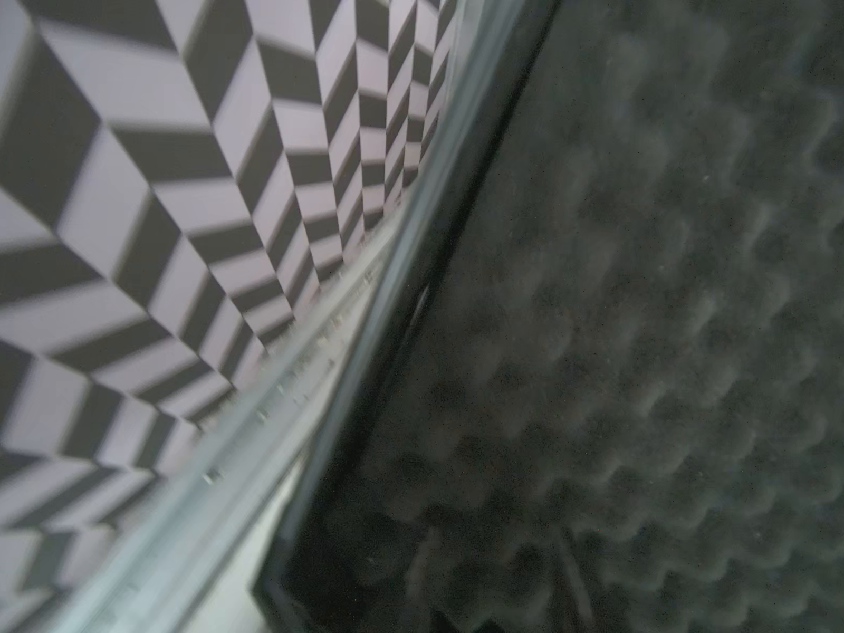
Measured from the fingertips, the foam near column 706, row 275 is 9.5cm away.
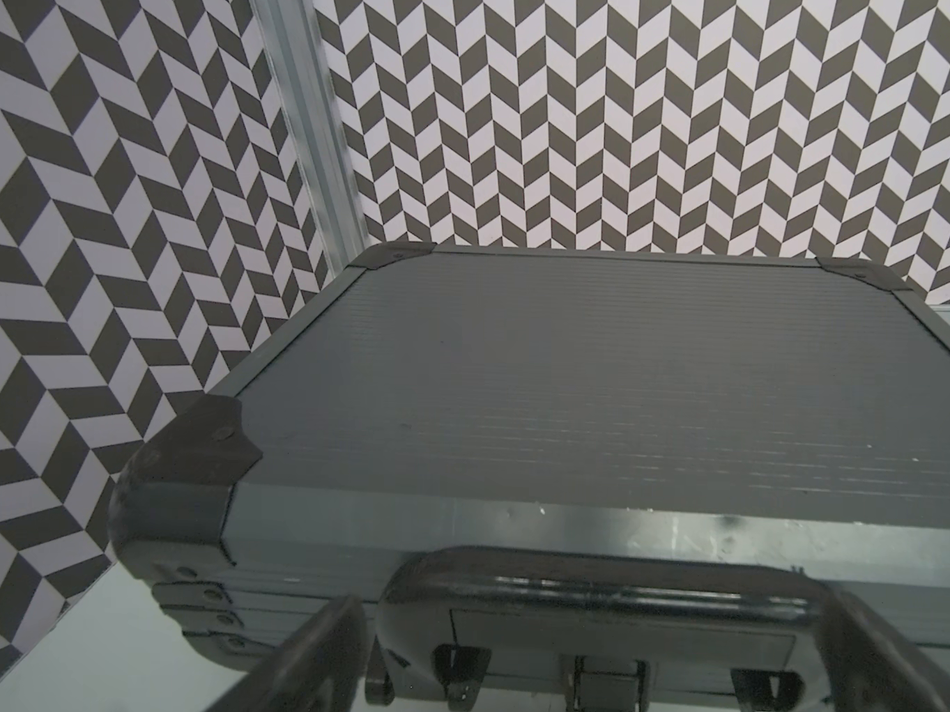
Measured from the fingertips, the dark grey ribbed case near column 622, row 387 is 9.1cm away.
